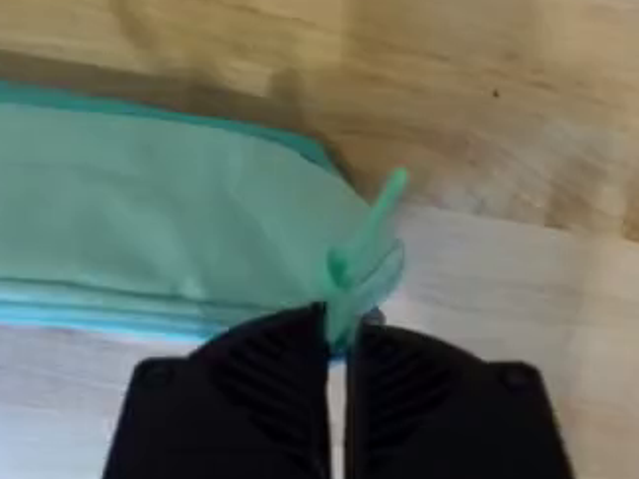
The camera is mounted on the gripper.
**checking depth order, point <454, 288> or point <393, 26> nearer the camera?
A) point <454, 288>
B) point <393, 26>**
B

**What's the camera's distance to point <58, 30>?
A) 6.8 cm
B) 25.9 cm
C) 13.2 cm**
B

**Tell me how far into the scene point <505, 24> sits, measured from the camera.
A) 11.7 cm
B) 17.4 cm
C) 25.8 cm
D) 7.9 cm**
C

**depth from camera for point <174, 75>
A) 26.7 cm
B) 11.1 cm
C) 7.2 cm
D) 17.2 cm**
A

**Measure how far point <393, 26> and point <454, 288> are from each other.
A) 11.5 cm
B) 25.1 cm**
A

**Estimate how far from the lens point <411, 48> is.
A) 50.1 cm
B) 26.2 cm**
B

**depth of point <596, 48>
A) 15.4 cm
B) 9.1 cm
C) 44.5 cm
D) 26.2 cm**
D

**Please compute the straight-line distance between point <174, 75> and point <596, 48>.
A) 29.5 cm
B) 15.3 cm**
B

